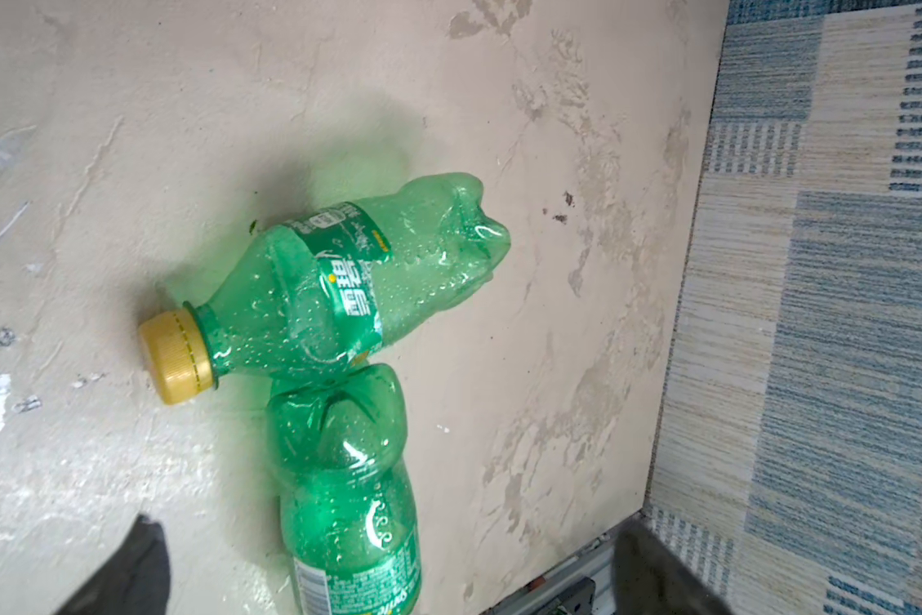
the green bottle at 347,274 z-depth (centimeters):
20.7
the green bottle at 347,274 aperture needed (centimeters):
5.7
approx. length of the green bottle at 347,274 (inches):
5.9
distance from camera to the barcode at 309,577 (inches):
9.0
